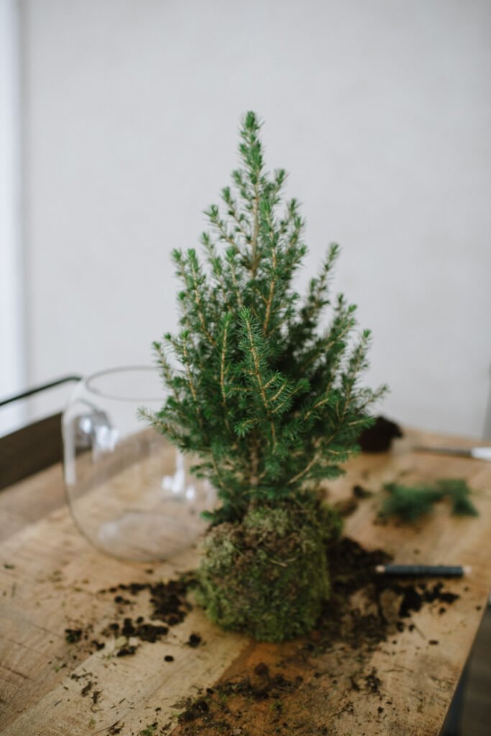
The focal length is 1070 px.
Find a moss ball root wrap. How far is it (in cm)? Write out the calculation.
Location: (268, 571)
Opposite edges: (218, 623), (327, 507)
Span in the image = √((327 − 218)² + (623 − 507)²) = 159 px
Physical span ≈ 13.5 cm
Distance from the camera = focal length × physical span ÷ span in the image = 1070 × 13.5 ÷ 159 = 90.8 cm
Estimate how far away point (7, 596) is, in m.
0.94
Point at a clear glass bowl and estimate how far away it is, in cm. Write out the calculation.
Location: (129, 469)
Opposite edges: (93, 374), (159, 558)
Span in the image = √((159 − 93)² + (558 − 374)²) = 195 px
Physical span ≈ 19.1 cm
Distance from the camera = focal length × physical span ÷ span in the image = 1070 × 19.1 ÷ 195 = 104.8 cm
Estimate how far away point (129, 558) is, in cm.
100.9
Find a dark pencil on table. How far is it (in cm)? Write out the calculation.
Location: (423, 571)
Opposite edges: (375, 570), (469, 571)
Span in the image = √((469 − 375)² + (571 − 570)²) = 94 px
Physical span ≈ 8.9 cm
Distance from the camera = focal length × physical span ÷ span in the image = 1070 × 8.9 ÷ 94 = 101.3 cm
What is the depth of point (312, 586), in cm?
91.7
